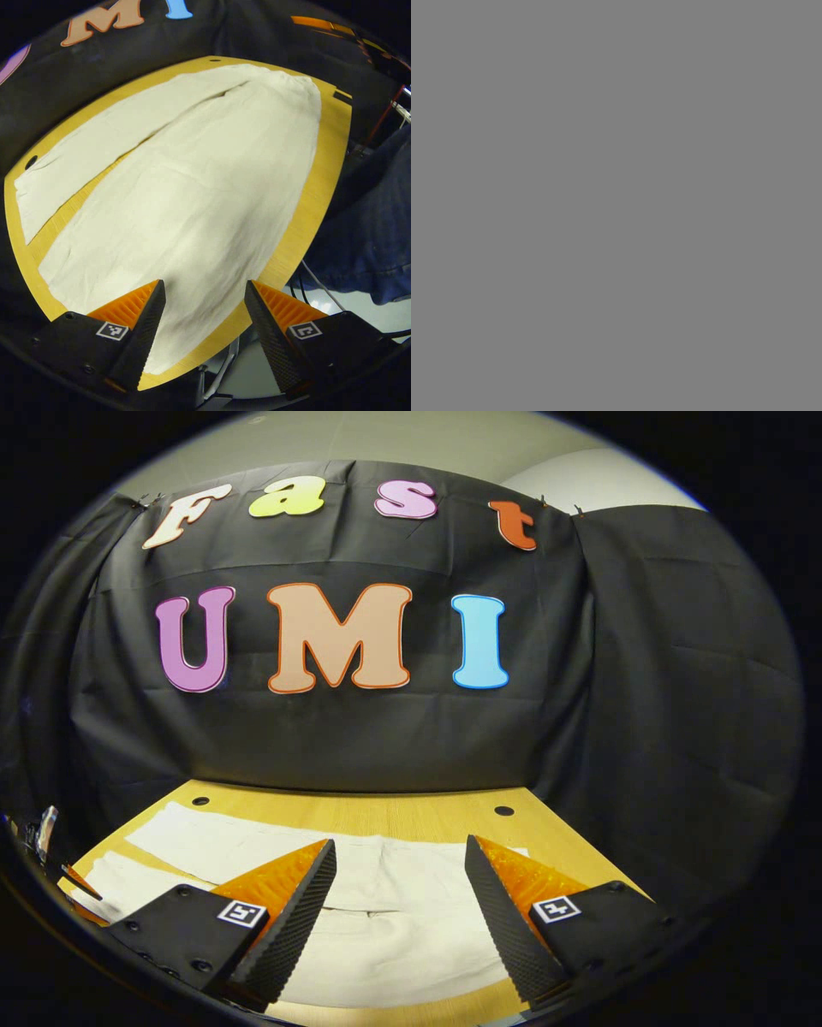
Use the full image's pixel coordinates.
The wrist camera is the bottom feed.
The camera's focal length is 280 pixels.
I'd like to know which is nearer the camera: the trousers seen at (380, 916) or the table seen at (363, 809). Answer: Pretty sure it's the trousers.
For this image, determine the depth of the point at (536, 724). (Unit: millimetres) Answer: The camera is 668 millimetres from the point at (536, 724).
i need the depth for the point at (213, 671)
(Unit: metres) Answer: Depth: 0.499 metres.
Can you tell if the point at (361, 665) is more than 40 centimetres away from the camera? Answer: Yep.
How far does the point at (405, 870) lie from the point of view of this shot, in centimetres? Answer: 38.6 centimetres or so.
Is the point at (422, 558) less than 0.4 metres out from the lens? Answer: Nope.
